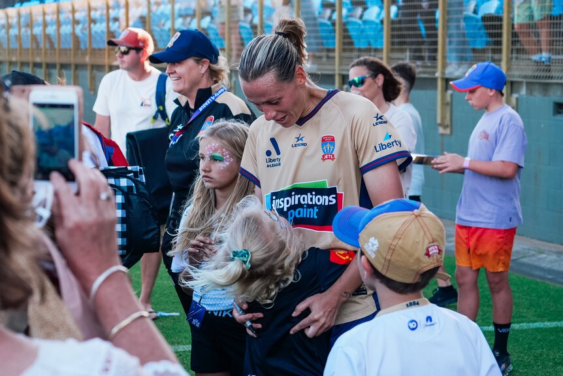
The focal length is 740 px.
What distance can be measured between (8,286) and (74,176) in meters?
0.34

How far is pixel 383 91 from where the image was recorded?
19.9ft

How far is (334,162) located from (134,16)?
16.3 m

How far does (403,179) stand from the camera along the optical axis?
18.2ft

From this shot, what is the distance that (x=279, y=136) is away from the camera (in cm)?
311

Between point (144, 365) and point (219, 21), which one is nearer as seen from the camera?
point (144, 365)

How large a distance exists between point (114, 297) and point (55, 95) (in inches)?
18.2

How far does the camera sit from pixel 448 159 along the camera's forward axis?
531cm

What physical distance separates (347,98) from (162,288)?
14.1 ft

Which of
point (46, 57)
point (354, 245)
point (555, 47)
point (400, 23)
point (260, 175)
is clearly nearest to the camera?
point (354, 245)

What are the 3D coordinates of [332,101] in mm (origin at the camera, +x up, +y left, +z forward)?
(357, -209, 3043)

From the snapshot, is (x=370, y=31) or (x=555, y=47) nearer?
(x=555, y=47)

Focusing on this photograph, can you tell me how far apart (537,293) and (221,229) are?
3910 millimetres

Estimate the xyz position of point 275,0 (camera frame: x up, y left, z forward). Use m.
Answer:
(3.28, 0.11, 12.91)

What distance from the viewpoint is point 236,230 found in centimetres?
306

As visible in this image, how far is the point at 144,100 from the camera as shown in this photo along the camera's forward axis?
6.34 metres

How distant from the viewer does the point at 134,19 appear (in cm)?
1831

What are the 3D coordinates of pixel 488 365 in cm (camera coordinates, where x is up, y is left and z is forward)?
(-57, -66, 236)

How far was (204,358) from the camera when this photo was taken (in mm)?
3471

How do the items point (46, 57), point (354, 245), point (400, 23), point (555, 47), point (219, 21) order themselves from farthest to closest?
point (46, 57), point (219, 21), point (400, 23), point (555, 47), point (354, 245)

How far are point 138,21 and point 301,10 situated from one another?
7017mm

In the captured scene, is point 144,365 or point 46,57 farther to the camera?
point 46,57

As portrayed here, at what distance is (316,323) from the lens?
290 centimetres
